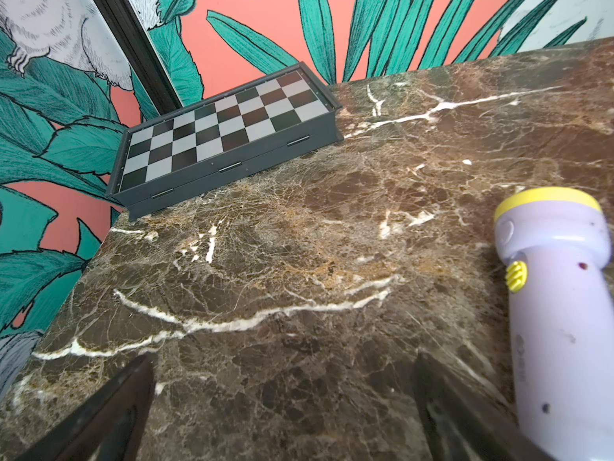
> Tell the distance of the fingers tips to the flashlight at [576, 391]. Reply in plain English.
Right now, the flashlight at [576, 391] is 11.9 centimeters from the gripper tips.
